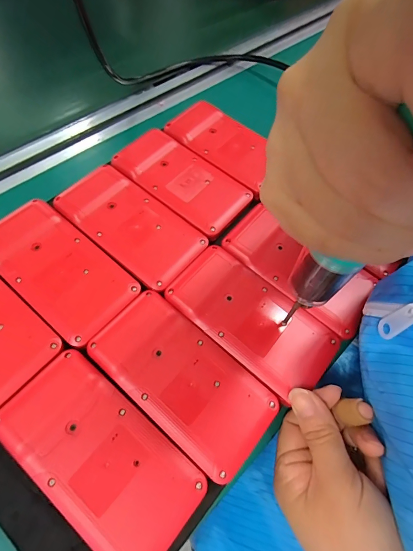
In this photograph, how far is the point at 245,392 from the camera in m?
0.212

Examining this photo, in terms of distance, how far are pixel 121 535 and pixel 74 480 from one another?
3.7 centimetres

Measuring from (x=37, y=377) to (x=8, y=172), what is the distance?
0.211 m

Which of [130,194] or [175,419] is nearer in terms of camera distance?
[175,419]

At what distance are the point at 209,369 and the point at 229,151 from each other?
202 mm

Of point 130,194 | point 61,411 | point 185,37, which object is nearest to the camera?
point 61,411

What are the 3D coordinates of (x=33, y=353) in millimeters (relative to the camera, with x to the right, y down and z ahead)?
(-110, 49, 210)

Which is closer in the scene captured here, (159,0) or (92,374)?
(92,374)

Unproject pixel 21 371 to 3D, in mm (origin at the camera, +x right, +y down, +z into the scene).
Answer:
(-114, 59, 203)

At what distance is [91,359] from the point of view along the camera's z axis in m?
0.215

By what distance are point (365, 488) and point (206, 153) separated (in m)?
0.273

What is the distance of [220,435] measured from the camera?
0.200m

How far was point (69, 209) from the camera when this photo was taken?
262 millimetres

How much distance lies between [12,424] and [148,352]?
0.086 metres

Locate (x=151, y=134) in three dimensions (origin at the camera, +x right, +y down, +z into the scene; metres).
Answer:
(-0.052, -0.133, 0.309)

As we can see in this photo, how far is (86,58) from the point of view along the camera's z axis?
0.609 m

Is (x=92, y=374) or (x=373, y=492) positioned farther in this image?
(x=92, y=374)

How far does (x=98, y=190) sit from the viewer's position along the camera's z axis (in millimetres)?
273

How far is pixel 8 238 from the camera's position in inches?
9.62

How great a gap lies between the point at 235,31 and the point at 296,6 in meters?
0.166

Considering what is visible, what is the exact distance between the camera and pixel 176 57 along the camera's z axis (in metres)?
0.644

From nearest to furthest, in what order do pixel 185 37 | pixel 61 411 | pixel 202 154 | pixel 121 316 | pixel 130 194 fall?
pixel 61 411, pixel 121 316, pixel 130 194, pixel 202 154, pixel 185 37

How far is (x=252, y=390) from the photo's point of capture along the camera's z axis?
8.42 inches
